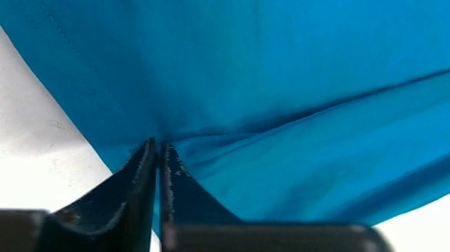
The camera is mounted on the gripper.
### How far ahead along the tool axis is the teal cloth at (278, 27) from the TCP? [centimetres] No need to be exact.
Only counting the approach direction, the teal cloth is forward of the fingertip plane by 4 cm.

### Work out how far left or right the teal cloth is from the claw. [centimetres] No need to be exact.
The TCP must translate sideways to align with the teal cloth, by 5 cm right.

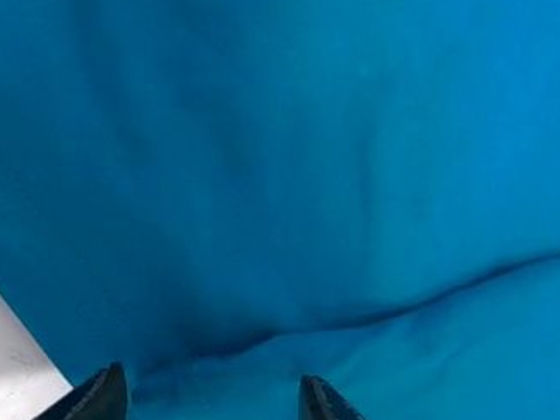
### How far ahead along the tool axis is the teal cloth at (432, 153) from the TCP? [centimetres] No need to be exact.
Only counting the approach direction, the teal cloth is forward of the fingertip plane by 4 cm.

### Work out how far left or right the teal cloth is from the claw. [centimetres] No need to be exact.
The TCP must translate sideways to align with the teal cloth, by 5 cm right.

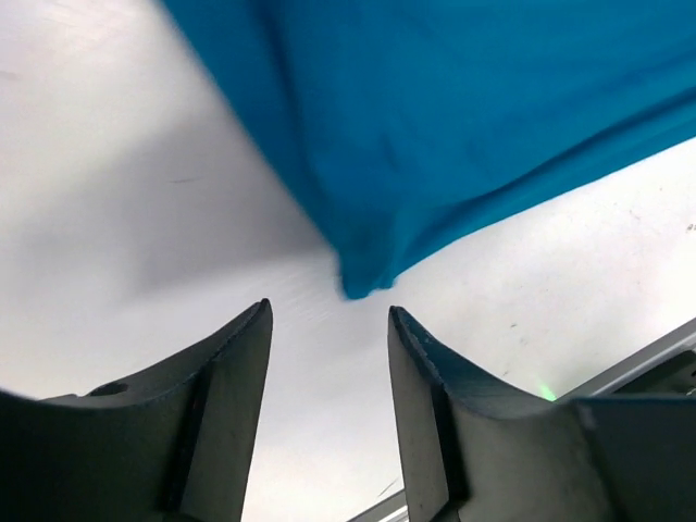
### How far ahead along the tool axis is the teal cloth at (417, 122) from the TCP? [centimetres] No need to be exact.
Only counting the approach direction, the teal cloth is forward of the fingertip plane by 6 cm.

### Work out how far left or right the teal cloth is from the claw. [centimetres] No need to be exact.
The TCP must translate sideways to align with the teal cloth, by 3 cm right.

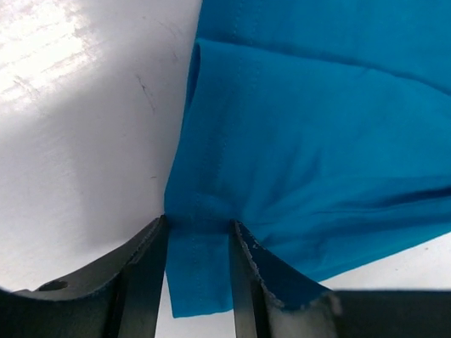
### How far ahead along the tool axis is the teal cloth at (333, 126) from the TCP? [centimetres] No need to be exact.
Only counting the approach direction, the teal cloth is forward of the fingertip plane by 3 cm.

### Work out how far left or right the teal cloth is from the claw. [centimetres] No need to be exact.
The TCP must translate sideways to align with the teal cloth, by 6 cm right.

